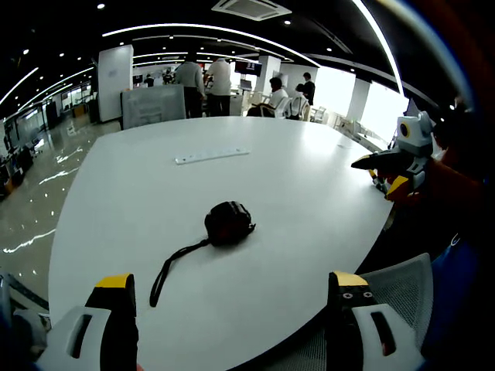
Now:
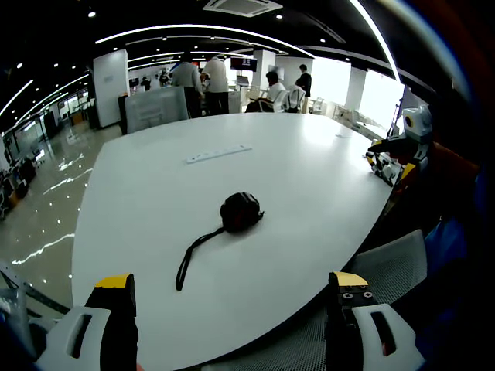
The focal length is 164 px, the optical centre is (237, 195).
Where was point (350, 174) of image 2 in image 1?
[350, 186]
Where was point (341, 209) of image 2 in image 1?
[340, 224]
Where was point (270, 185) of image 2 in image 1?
[265, 193]
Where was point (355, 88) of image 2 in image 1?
[358, 99]
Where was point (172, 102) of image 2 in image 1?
[171, 101]
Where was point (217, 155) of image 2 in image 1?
[211, 158]
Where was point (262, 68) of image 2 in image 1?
[266, 73]
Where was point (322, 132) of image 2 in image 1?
[322, 141]
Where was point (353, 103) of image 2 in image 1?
[355, 115]
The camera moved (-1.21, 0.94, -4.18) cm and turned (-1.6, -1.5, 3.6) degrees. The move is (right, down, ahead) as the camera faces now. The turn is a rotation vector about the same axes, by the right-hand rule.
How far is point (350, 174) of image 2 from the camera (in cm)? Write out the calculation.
Match in image 1: (350, 186)
Lens distortion: too large to triangulate
Depth by eye ~ 61.1 cm
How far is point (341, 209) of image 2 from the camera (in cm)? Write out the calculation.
Match in image 1: (340, 224)
Lens distortion: too large to triangulate
Depth by eye ~ 43.8 cm
